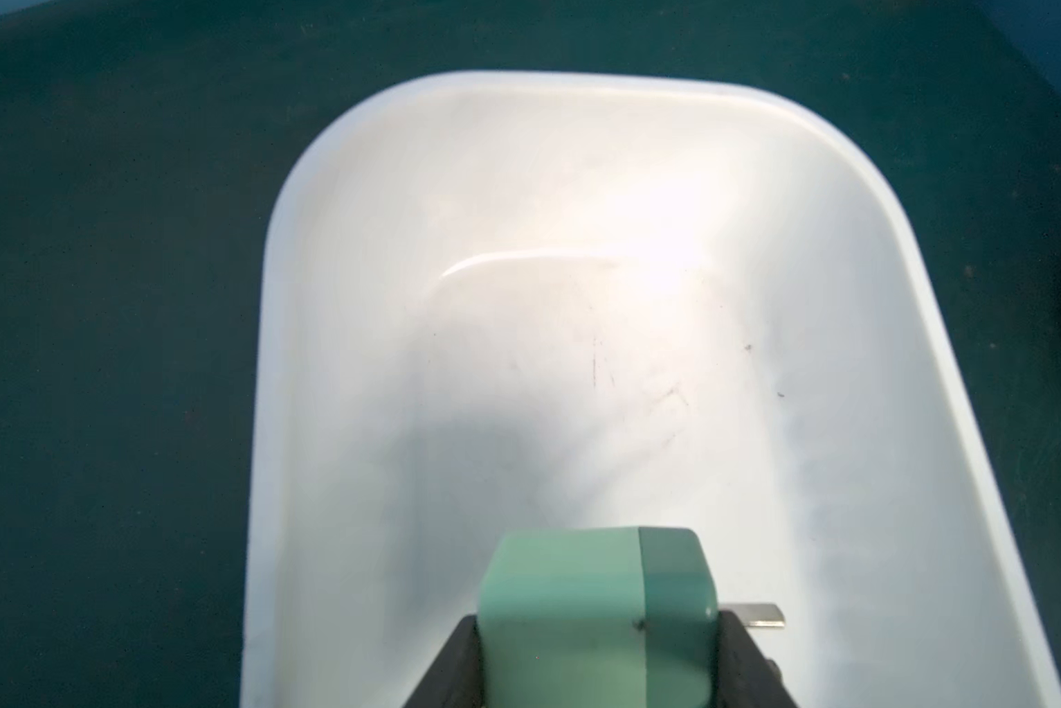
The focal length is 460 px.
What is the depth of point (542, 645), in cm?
8.3
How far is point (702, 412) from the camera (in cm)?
17.0
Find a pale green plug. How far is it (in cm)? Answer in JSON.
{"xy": [587, 596], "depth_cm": 8.5}
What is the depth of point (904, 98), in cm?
23.4
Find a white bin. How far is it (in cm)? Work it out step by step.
Position in the image: (314, 209)
Edge pixels: (256, 404), (969, 404)
Apparent span = 969 - 256 = 713 px
Physical span: about 16.2 cm
Depth = focal length * physical span / apparent span = 460 * 16.2 / 713 = 10.5 cm
